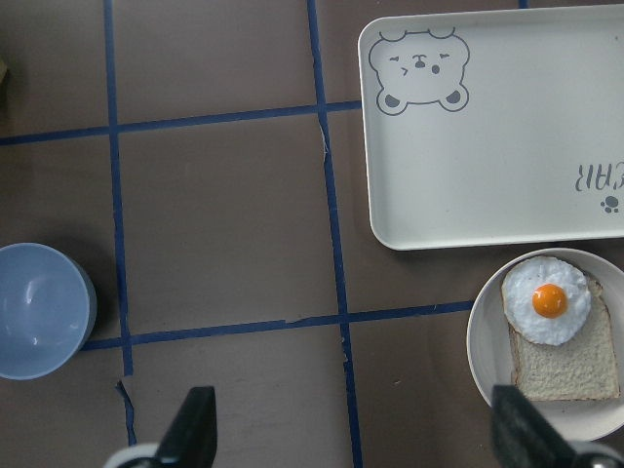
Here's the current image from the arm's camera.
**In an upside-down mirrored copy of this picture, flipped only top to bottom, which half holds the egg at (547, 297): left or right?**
right

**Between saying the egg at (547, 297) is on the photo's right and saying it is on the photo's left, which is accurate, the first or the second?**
the first

